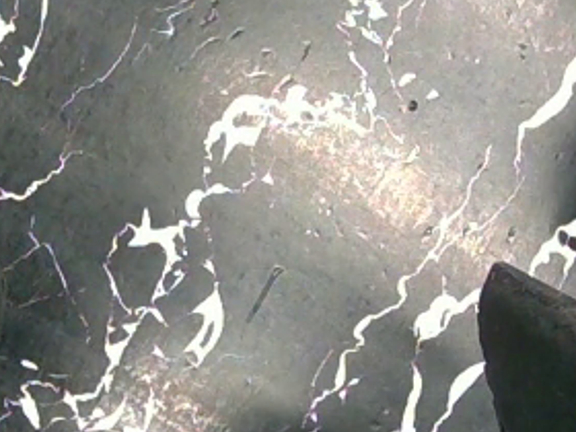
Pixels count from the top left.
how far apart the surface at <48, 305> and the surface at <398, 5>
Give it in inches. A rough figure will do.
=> 7 inches
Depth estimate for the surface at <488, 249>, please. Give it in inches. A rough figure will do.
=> 13 inches
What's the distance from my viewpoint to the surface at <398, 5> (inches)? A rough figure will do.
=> 12 inches
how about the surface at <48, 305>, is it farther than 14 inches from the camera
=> no
